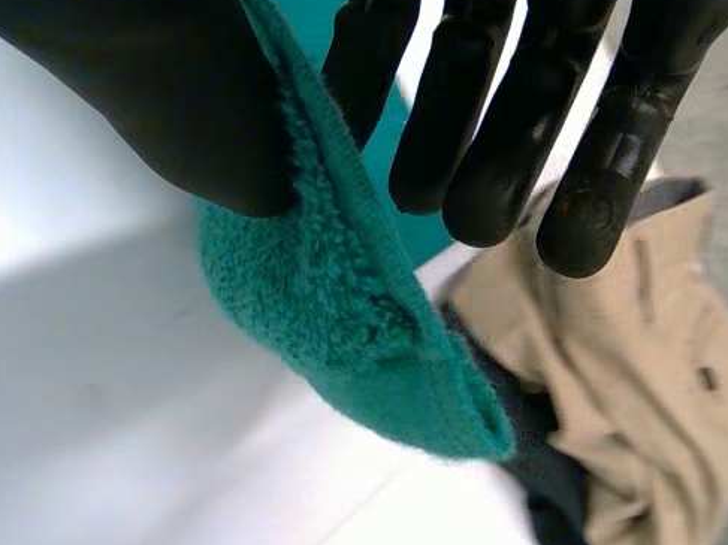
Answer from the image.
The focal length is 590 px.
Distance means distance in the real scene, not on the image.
Now find how far pixel [668, 282] is from pixel [482, 284]. Reply in plain English.
Answer:
The direct distance between pixel [482, 284] and pixel [668, 282] works out to 0.104m.
Not the pixel distance, the real one: how far is pixel [387, 445] from pixel [437, 503]? Reply in plain English.
Answer:
The distance from pixel [387, 445] to pixel [437, 503] is 0.051m.
I want the one farther from the camera, pixel [106, 465] or pixel [668, 282]. Reply in plain English.
Answer:
Of pixel [106, 465] and pixel [668, 282], the camera is farther from pixel [668, 282].
What is the distance between pixel [477, 505] and pixel [106, 465], measured point to point? Reply in plain English.
Answer:
Between pixel [477, 505] and pixel [106, 465], the distance is 0.220m.
